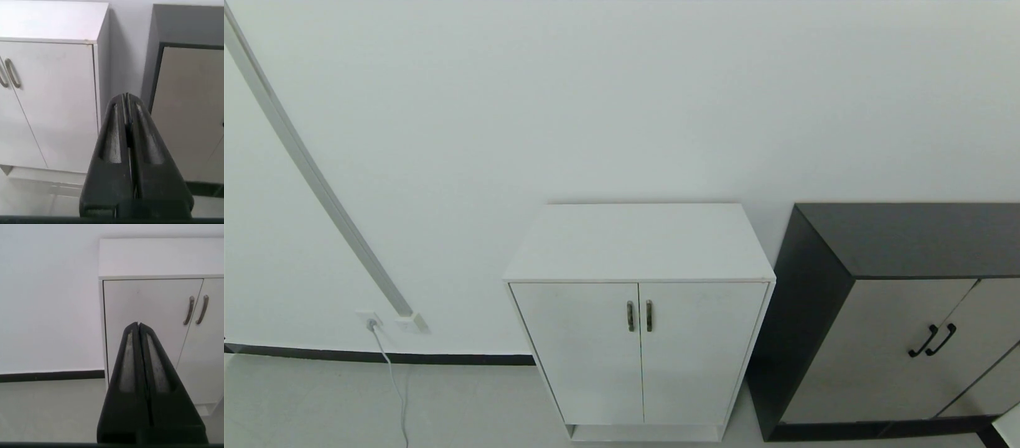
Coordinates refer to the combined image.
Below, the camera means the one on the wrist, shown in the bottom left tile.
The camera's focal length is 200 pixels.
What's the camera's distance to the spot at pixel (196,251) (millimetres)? 596 millimetres
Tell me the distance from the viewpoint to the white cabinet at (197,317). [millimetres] 583 millimetres
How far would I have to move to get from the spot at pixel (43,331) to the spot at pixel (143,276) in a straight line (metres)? 0.649 metres
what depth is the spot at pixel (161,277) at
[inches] 19.0 inches
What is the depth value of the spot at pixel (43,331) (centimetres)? 97.5 centimetres
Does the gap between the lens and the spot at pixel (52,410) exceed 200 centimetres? no
